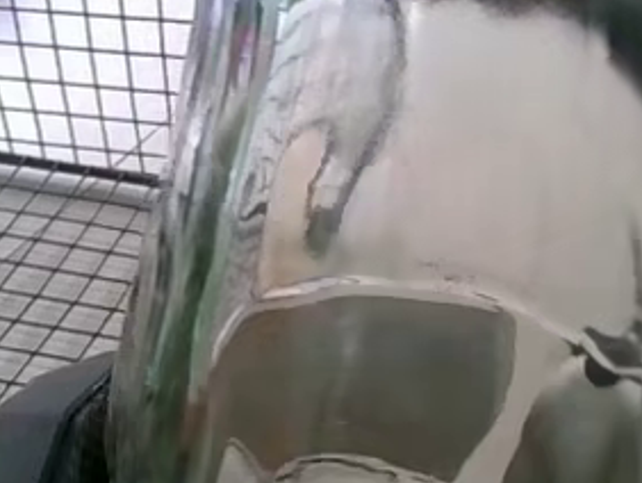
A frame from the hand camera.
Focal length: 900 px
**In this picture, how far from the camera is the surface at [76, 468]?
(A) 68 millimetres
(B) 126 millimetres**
(A)

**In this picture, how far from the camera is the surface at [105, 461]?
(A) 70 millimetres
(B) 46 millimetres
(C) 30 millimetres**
(A)

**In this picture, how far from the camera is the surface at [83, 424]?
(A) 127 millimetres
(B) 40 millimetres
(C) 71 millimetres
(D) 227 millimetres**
(C)

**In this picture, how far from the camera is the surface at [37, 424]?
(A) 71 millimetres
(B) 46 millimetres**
(A)

